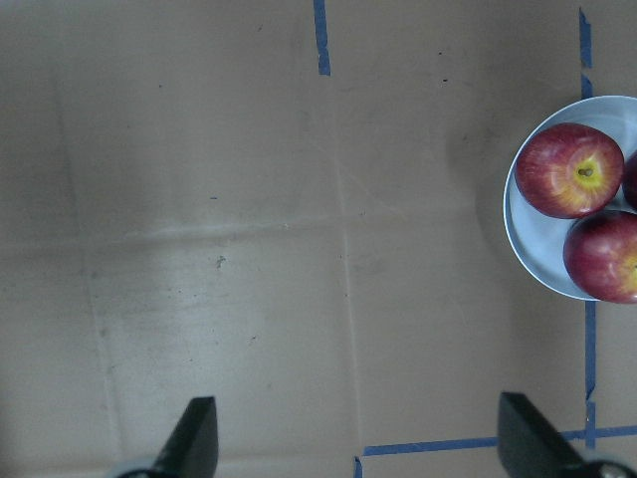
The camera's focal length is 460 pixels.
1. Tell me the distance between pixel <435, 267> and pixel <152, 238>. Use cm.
About 27.2cm.
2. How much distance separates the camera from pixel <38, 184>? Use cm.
About 43.7cm.
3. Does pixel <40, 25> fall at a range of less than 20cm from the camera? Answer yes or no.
No.
